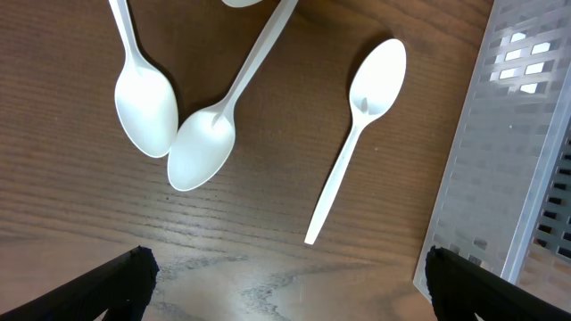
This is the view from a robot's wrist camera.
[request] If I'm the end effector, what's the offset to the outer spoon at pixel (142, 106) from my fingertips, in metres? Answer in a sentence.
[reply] To touch the outer spoon at pixel (142, 106), the robot must shift its gripper 0.094 m left, 0.021 m up and 0.112 m forward.
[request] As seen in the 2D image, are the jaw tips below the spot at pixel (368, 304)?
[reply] No.
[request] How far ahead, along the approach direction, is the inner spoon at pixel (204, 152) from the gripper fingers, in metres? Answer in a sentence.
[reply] The inner spoon at pixel (204, 152) lies ahead of the gripper tips, along the gripper axis, by 0.110 m.
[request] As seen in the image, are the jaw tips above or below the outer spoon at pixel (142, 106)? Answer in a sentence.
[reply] The jaw tips appear below the outer spoon at pixel (142, 106) in the image.
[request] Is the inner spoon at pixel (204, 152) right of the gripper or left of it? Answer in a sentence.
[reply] With the gripper as reference, the inner spoon at pixel (204, 152) sits to the left.
